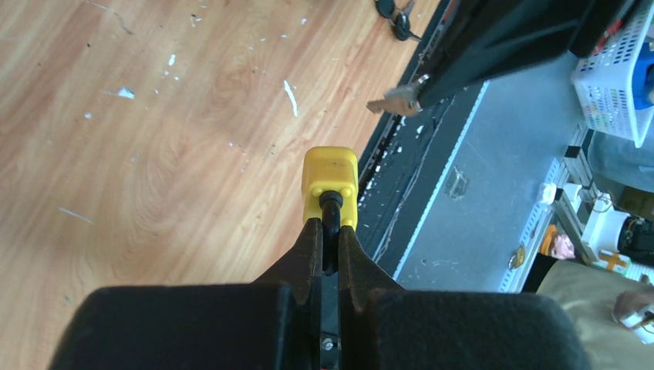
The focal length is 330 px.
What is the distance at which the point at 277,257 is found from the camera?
344 millimetres

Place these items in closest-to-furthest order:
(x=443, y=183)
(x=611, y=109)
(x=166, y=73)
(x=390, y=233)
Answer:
1. (x=166, y=73)
2. (x=390, y=233)
3. (x=443, y=183)
4. (x=611, y=109)

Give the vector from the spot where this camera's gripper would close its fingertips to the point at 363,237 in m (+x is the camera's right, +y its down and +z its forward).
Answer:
(0.039, 0.042, 0.264)

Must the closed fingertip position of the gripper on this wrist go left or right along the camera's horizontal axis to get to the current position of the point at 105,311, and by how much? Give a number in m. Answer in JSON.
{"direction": "left", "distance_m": 0.022}

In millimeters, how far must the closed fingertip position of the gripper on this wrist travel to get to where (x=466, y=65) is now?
108

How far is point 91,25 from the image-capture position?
218mm

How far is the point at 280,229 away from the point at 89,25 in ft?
0.725

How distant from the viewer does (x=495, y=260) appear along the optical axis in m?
0.646

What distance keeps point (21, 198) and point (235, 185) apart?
0.473ft

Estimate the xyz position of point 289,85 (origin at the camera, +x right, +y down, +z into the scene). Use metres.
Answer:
(-0.041, -0.097, 0.313)

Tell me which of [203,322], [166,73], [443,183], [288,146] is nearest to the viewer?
[203,322]

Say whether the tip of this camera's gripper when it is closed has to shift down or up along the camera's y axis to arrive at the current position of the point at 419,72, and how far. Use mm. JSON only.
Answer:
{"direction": "up", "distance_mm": 81}

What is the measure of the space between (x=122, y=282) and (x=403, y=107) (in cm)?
25.0

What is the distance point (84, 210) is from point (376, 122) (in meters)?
0.291

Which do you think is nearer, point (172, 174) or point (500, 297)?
point (500, 297)

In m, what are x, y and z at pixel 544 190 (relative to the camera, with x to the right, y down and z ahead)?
(0.447, 0.003, 0.696)

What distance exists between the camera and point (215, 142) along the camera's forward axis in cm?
28.3

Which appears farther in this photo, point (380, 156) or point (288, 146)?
point (380, 156)

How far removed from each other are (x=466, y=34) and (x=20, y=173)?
27.8cm

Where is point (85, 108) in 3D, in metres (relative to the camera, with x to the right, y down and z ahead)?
(-0.169, -0.055, 0.225)

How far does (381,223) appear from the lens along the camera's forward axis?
1.398 feet

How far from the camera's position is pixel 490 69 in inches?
7.13

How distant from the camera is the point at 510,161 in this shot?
60.6 cm

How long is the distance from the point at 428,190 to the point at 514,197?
0.923ft

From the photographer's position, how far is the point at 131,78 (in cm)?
23.7

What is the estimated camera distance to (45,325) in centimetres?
23.6
